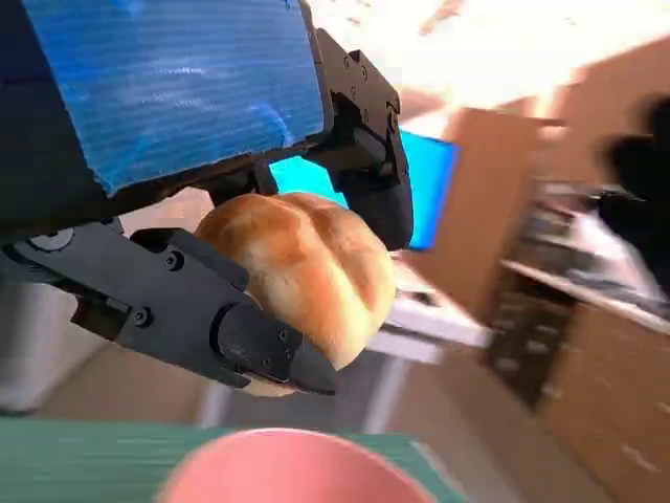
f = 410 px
<question>What depth does the camera see pixel (238, 464) at? Roughly is fine. Reply in plain English.</question>
<answer>Pixel (238, 464) has a depth from the camera of 29 cm.</answer>
<question>What's the depth of pixel (186, 438) in this frame? Roughly is fine. Reply in plain English.</question>
<answer>The distance between the lens and pixel (186, 438) is 42 cm.</answer>
<question>For this image, determine the depth of pixel (160, 437). Roughly is fine. Reply in plain English.</question>
<answer>The camera is separated from pixel (160, 437) by 41 cm.</answer>
<question>Distance of pixel (160, 437) relative to pixel (238, 464)? Roughly is fine. Reply in plain English.</question>
<answer>Measured point to point, pixel (238, 464) and pixel (160, 437) are 16 cm apart.</answer>
<question>Work out how far pixel (104, 444) is from the camera's viewpoint. Roughly is fine. Reply in plain English.</question>
<answer>The picture puts pixel (104, 444) at a depth of 37 cm.</answer>
<question>Guess how far pixel (84, 458) is from the lens. Roughly is fine. Reply in plain English.</question>
<answer>Relative to the camera, pixel (84, 458) sits at a depth of 35 cm.</answer>
<question>Range to pixel (124, 486)? Roughly is fine. Reply in plain English.</question>
<answer>In this image, the depth of pixel (124, 486) is roughly 34 cm.</answer>
<question>Depth to pixel (87, 473), please. Roughly is fine. Reply in plain English.</question>
<answer>In this image, the depth of pixel (87, 473) is roughly 34 cm.</answer>
